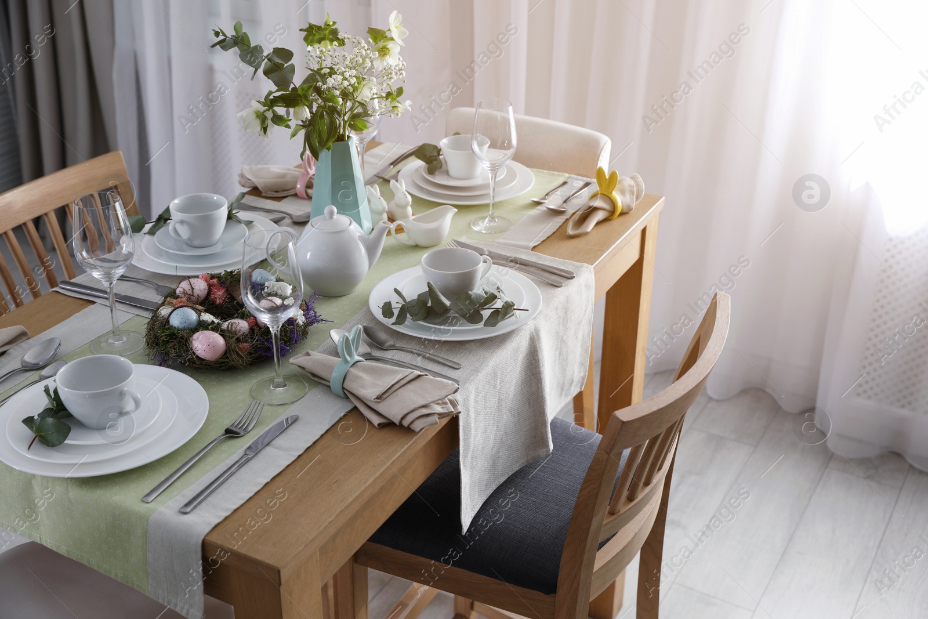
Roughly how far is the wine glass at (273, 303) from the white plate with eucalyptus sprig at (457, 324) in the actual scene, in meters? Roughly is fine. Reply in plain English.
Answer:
It's about 0.3 metres.
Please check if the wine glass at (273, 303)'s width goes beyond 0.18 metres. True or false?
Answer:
False
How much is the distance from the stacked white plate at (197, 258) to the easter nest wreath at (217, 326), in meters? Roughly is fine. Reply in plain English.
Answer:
Looks like 0.3 metres.
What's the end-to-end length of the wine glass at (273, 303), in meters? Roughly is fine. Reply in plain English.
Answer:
Somewhere around 0.2 metres.
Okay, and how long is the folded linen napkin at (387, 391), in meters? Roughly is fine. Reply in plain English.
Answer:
I'd guess 0.2 metres.
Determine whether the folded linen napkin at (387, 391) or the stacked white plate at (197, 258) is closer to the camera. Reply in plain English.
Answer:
The folded linen napkin.
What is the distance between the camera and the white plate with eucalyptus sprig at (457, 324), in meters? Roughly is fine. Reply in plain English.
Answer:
Approximately 1.8 metres.
